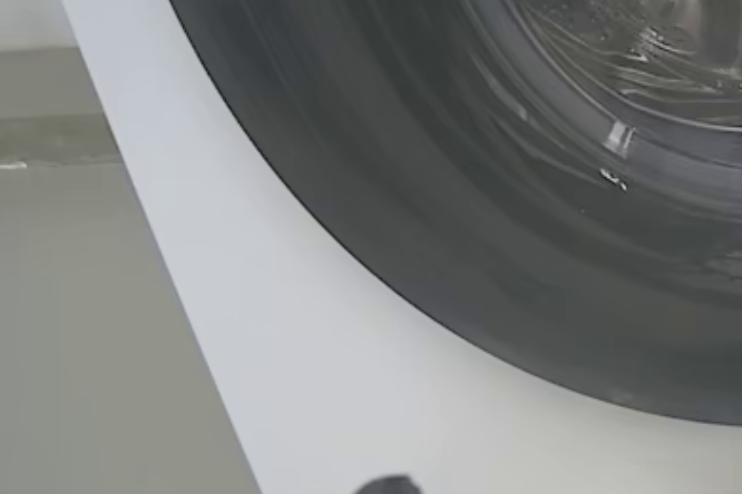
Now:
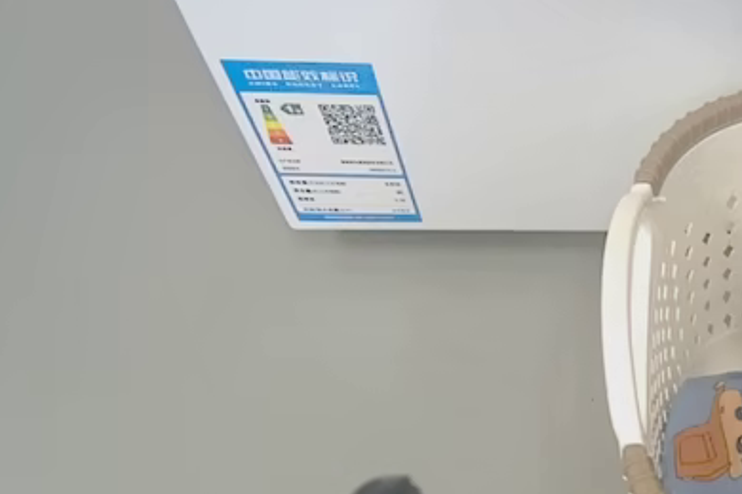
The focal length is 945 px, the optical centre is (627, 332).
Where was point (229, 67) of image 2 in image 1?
out of view
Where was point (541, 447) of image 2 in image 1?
out of view
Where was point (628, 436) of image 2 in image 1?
out of view
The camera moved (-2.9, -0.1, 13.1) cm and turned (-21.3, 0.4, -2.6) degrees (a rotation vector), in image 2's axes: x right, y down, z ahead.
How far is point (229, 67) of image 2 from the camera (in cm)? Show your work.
In image 1: out of view, so can't triangulate
Estimated depth ≈ 39.3 cm
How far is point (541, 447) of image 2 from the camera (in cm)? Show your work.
In image 1: out of view, so can't triangulate
Estimated depth ≈ 44.3 cm
